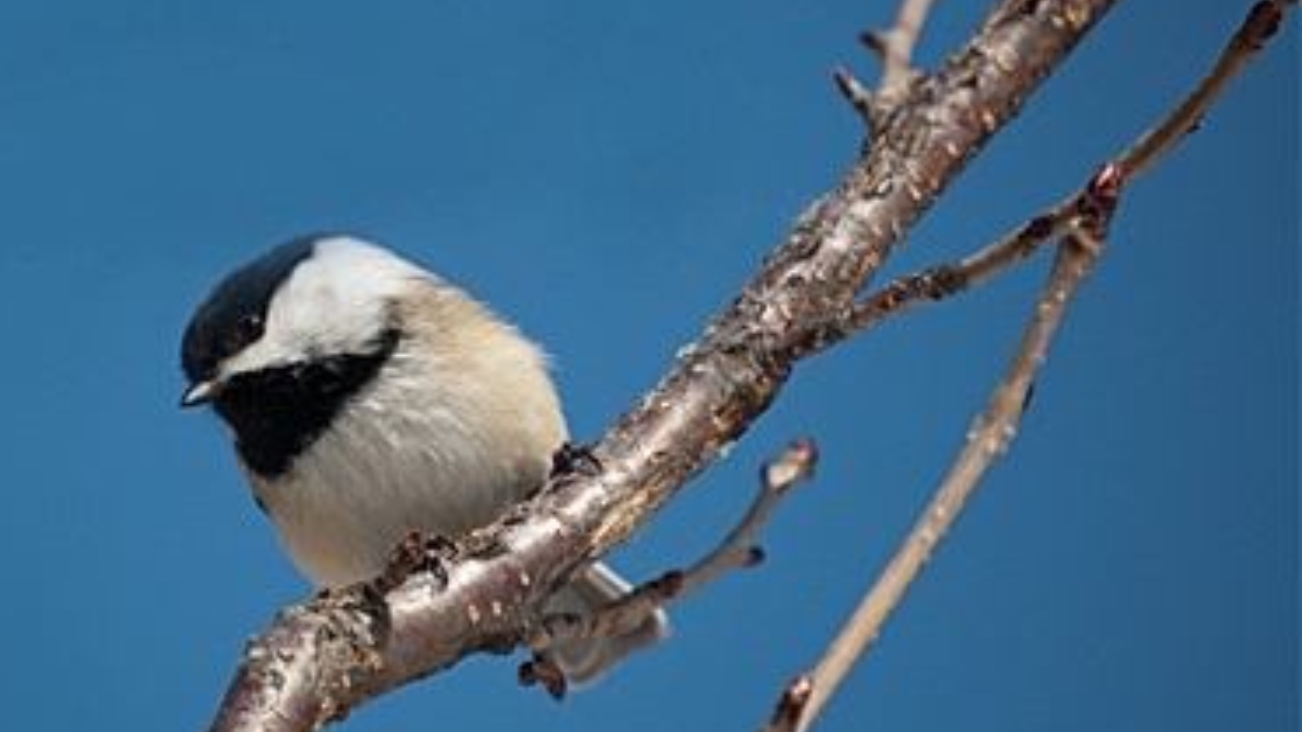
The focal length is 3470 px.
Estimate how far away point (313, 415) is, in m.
0.59
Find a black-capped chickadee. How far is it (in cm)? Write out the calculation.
Location: (383, 415)
Endpoints: (222, 281), (659, 639)
Apparent size = sqrt((659 - 222)**2 + (639 - 281)**2) = 565 px
Physical size ~ 9.5 cm
Depth = focal length * physical size / apparent size = 3470 * 9.5 / 565 = 58.3 cm
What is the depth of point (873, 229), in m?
0.49
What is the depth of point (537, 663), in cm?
46.2
